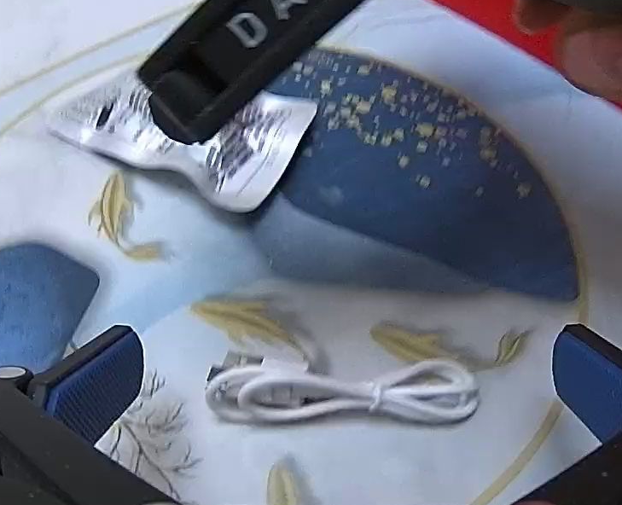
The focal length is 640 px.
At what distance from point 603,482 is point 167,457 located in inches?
5.26

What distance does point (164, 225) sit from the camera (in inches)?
9.03

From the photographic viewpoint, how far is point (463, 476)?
17.1 centimetres

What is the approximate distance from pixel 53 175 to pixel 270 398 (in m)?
0.132

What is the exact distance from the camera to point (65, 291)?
0.209m

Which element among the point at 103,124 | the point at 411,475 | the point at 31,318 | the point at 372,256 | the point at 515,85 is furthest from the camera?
the point at 515,85

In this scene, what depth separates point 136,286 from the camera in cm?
21.2

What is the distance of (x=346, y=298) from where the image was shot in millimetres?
211

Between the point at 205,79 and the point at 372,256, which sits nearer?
the point at 205,79

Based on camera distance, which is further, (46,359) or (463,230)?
(463,230)

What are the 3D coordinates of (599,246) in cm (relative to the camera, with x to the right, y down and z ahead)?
(11.0, 0.0, 22.7)

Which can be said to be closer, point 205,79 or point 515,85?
point 205,79

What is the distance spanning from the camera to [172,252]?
0.222 m

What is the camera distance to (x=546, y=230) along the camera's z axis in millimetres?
232

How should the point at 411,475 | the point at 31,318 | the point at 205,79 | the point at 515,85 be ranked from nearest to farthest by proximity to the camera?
the point at 205,79 → the point at 411,475 → the point at 31,318 → the point at 515,85

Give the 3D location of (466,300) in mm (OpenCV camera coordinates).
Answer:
(52, 17, 211)

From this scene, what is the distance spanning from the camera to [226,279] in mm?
215

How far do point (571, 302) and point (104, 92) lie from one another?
212 millimetres

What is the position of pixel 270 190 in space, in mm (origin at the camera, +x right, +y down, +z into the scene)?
(-15, -23, 241)

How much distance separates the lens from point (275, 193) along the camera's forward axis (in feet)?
0.789

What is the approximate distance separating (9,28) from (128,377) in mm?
271

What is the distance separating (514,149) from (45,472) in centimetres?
23.5

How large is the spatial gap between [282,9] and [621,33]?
3.39 inches
